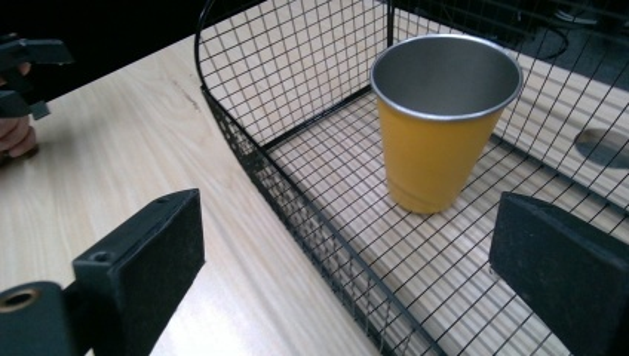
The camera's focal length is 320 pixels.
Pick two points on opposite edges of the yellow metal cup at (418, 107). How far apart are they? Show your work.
Actual size ≈ 7.7 cm
Endpoints: (371, 79), (482, 146)
Apparent size = √((482 - 371)² + (146 - 79)²) = 130 px
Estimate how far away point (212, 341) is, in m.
0.23
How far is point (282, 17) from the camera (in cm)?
51.8
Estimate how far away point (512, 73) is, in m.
0.19
